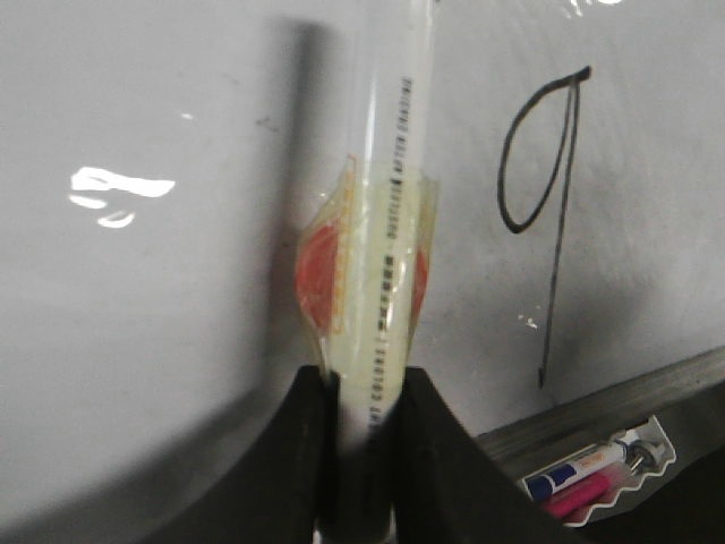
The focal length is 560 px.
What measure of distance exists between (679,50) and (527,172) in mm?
103

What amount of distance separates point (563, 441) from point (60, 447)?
178mm

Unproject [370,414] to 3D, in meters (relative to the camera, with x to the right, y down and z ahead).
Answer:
(0.001, 0.031, 0.105)

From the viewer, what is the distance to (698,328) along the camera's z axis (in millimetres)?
301

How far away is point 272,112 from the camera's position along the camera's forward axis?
130 millimetres

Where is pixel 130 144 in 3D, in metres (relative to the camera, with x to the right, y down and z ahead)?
(-0.047, -0.021, 0.113)

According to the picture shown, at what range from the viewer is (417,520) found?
8.0cm

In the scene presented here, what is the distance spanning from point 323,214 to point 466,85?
6.8 centimetres

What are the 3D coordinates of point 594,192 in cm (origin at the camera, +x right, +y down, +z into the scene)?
(8.9, -2.2, 21.7)

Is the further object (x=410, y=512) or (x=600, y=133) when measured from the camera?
(x=600, y=133)

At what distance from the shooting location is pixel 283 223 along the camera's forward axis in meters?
0.135

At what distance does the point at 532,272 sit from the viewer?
8.06 inches

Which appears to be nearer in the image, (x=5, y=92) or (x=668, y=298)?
(x=5, y=92)

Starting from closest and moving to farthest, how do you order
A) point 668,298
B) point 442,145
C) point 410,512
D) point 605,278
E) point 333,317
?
point 410,512, point 333,317, point 442,145, point 605,278, point 668,298

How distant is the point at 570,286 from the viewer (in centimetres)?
22.0

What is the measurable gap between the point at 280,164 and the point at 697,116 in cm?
21.4

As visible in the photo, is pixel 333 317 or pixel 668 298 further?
pixel 668 298

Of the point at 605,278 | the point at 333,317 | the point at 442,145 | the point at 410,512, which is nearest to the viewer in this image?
the point at 410,512

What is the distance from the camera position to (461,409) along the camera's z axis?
0.194m

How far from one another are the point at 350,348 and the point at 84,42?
7.6 centimetres

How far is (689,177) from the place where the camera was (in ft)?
0.858

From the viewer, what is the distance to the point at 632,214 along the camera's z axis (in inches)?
9.35

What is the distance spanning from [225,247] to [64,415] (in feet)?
0.153
